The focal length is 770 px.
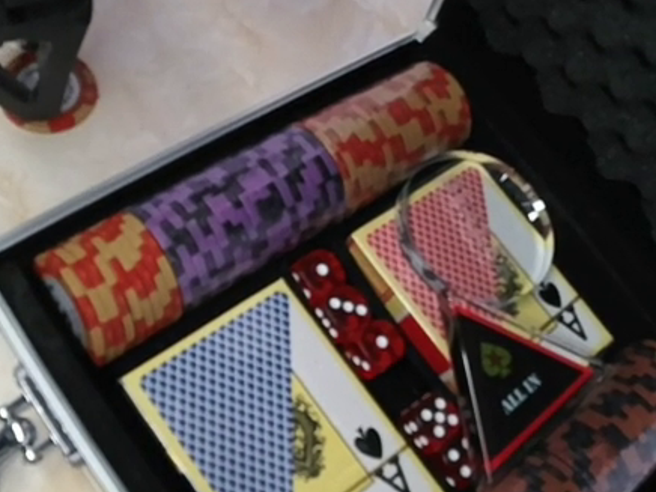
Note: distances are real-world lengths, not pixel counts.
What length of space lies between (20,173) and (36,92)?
0.110ft

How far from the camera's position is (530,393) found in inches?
10.27

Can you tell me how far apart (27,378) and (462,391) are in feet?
0.465

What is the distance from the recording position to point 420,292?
27.1 cm

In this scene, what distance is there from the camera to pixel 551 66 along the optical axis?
28.5 centimetres

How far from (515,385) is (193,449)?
11.2cm

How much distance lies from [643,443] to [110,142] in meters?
0.223

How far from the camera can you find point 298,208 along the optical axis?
25.5cm

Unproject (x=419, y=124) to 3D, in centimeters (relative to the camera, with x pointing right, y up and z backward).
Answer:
(3.4, 4.5, -28.3)

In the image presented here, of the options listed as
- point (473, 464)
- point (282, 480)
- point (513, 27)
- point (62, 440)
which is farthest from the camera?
point (513, 27)

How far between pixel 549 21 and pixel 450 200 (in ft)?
0.250

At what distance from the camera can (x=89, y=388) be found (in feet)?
0.697

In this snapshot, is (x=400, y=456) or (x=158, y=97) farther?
(x=158, y=97)

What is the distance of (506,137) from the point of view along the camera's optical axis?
11.72 inches

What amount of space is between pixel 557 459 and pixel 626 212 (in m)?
0.106

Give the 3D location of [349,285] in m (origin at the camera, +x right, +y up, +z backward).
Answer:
(0.008, -0.014, -0.271)

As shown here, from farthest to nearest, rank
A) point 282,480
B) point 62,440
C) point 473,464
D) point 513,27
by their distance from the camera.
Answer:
1. point 513,27
2. point 473,464
3. point 282,480
4. point 62,440

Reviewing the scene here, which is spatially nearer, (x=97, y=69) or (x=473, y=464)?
(x=473, y=464)

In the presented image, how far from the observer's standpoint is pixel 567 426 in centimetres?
25.4

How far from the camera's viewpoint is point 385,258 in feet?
0.896

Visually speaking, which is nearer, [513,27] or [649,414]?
[649,414]

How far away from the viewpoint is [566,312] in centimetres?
28.5

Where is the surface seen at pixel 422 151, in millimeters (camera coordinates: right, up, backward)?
(35, 35, -285)
